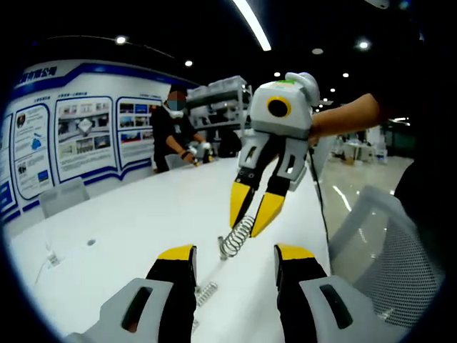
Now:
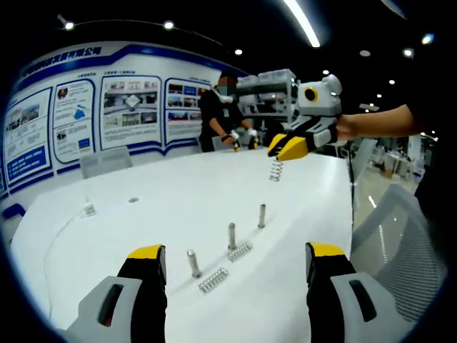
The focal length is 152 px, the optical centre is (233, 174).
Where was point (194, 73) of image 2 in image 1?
[145, 89]
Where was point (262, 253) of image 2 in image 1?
[234, 286]
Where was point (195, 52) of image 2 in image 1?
[145, 67]
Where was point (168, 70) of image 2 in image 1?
[119, 88]
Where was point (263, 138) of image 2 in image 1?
[217, 150]
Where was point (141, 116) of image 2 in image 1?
[95, 140]
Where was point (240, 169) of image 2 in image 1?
[197, 188]
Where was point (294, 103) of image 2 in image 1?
[246, 109]
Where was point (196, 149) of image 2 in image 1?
[150, 170]
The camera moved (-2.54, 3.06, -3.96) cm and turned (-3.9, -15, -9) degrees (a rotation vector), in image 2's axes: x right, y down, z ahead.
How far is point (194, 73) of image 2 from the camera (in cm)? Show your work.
In image 1: (145, 89)
Lens distortion: too large to triangulate
Estimated depth ≈ 219.4 cm
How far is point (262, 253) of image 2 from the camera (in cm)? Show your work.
In image 1: (234, 286)
Lens distortion: too large to triangulate
Estimated depth ≈ 25.4 cm
